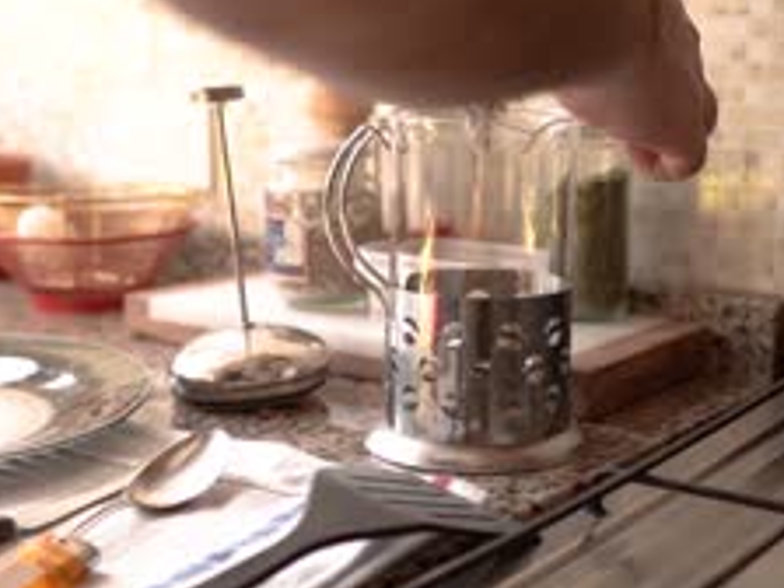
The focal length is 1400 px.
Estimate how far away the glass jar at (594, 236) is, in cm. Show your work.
Edges: (598, 134), (593, 320)
Actual span ~ 13.2 cm
Span in the image = sqrt((598 - 593)**2 + (320 - 134)**2) = 186 px
Distance from the camera = focal length * actual span / span in the image = 1400 * 13.2 / 186 = 99.4 cm
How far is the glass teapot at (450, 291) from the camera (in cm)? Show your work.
Edges: (434, 113), (466, 474)
Actual span ~ 20.7 cm
Span in the image = sqrt((466 - 434)**2 + (474 - 113)**2) = 362 px
Distance from the camera = focal length * actual span / span in the image = 1400 * 20.7 / 362 = 80.1 cm
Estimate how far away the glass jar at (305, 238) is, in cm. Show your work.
Edges: (320, 144), (320, 306)
Actual span ~ 12.7 cm
Span in the image = 306 - 144 = 162 px
Distance from the camera = focal length * actual span / span in the image = 1400 * 12.7 / 162 = 109.8 cm
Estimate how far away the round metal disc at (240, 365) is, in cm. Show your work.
Edges: (170, 374), (328, 354)
Actual span ~ 10.3 cm
Span in the image = sqrt((328 - 170)**2 + (374 - 354)**2) = 159 px
Distance from the camera = focal length * actual span / span in the image = 1400 * 10.3 / 159 = 90.7 cm
